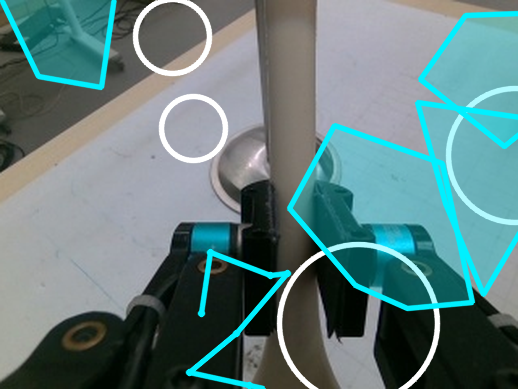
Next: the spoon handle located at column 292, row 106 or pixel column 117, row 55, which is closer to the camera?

The spoon handle located at column 292, row 106.

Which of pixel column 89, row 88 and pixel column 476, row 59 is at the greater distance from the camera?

Pixel column 89, row 88.

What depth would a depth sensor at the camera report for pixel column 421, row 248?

Approx. 7.7 cm.

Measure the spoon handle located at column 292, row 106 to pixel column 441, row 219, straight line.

Approx. 31.3 cm.

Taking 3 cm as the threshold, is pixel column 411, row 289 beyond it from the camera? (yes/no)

Yes.

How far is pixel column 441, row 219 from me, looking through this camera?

Approx. 34.9 cm.

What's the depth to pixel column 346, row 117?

Approx. 45.1 cm.

